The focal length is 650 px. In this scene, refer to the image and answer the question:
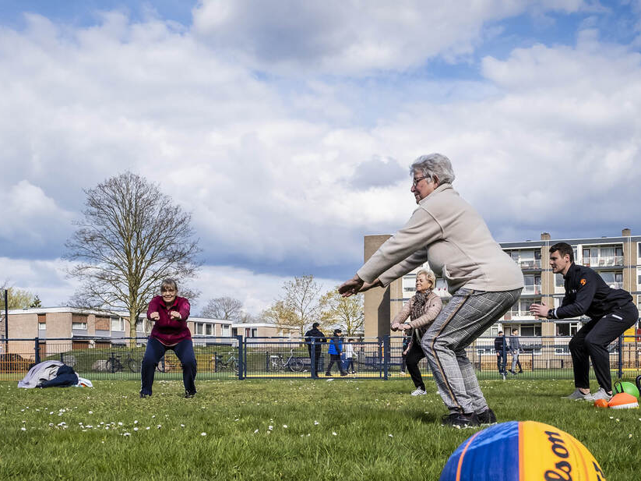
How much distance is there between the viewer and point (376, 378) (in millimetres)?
19952

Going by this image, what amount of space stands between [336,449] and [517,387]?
8444 mm

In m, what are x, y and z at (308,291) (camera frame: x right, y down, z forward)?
(-1.24, 5.46, 68.94)

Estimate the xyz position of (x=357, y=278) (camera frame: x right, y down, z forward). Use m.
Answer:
(0.31, 0.32, 5.43)

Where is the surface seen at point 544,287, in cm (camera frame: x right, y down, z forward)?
(2587, 539, 7492)

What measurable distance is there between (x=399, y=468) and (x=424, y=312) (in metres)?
6.64

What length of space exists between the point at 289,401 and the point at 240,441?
14.5ft

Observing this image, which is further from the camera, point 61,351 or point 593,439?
point 61,351

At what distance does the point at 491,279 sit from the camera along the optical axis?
504 centimetres

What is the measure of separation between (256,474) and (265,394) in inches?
292

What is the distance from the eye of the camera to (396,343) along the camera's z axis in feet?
70.3

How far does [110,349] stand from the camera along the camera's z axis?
933 inches

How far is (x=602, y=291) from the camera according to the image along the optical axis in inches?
324

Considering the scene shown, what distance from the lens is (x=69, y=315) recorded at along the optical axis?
258 feet

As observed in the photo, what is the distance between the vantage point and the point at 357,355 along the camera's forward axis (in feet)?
73.5

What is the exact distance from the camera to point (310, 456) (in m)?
4.06

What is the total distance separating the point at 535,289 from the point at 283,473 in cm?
7674

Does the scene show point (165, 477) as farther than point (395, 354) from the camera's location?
No

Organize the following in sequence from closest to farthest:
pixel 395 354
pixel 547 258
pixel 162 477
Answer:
pixel 162 477 < pixel 395 354 < pixel 547 258

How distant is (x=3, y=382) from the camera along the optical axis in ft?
59.0

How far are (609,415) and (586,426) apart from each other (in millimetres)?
961

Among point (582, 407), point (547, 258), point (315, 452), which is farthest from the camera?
point (547, 258)

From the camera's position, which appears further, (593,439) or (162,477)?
(593,439)
